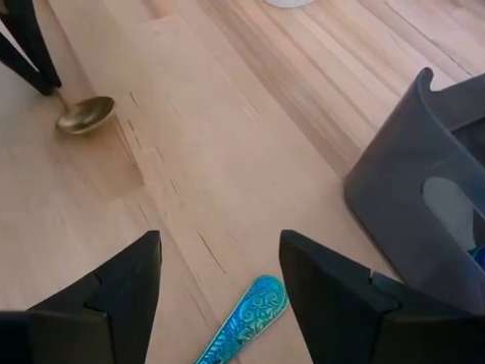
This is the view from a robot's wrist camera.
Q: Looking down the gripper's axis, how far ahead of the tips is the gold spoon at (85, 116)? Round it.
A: Around 12 centimetres to go.
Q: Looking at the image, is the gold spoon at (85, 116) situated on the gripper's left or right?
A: Left for the gold spoon at (85, 116).
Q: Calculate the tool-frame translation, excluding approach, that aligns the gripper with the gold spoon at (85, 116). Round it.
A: You'd move 8 centimetres to the left and 2 centimetres up.
